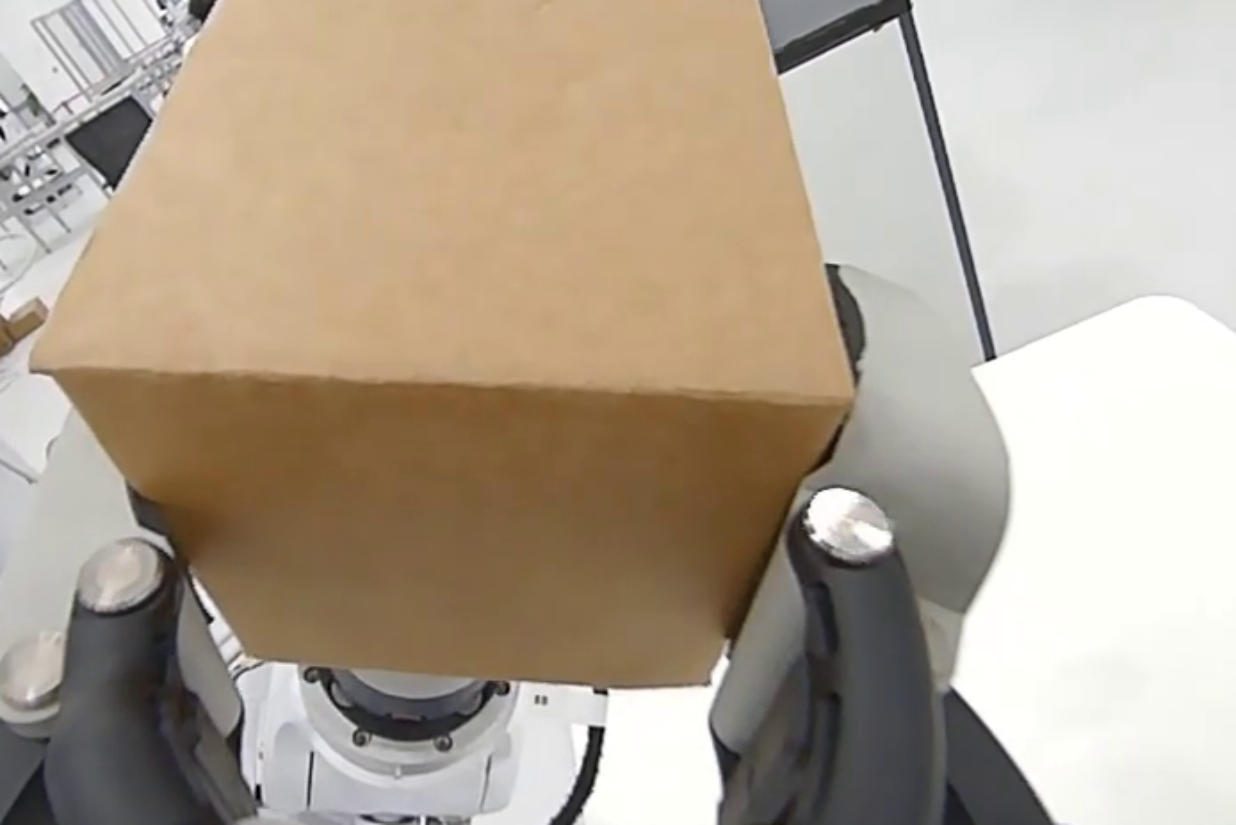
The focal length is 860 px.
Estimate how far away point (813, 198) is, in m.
1.02
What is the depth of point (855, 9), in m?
0.91
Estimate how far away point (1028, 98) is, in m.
2.37
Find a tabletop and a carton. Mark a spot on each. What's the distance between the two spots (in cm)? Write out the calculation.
Tabletop: pixel (1213, 585), depth ≈ 52.2 cm
Carton: pixel (467, 357), depth ≈ 8.1 cm
Offset in the image plane ≈ 46.1 cm
Depth offset = 52.2 − 8.1 = 44.1 cm
Total distance = √(offset in the image plane² + depth offset²) = √(46.1² + 44.1²) = 63.8 cm
